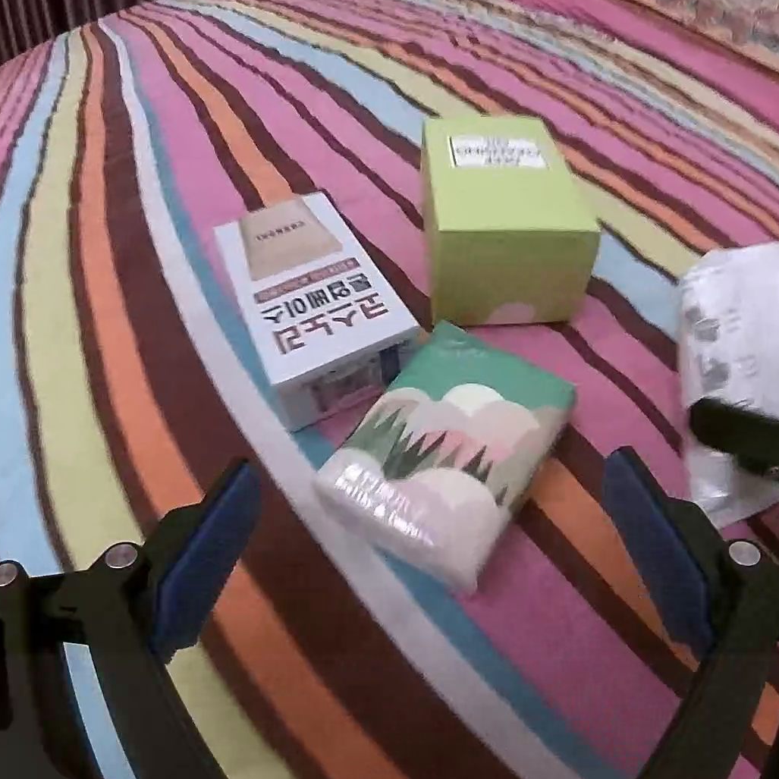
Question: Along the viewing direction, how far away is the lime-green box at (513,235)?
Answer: 13.9 centimeters.

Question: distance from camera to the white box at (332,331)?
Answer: 13.0 centimeters.

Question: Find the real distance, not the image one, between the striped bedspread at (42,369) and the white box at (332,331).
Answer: 13.4 centimeters.

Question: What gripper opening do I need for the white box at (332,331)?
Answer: 4.4 centimeters.

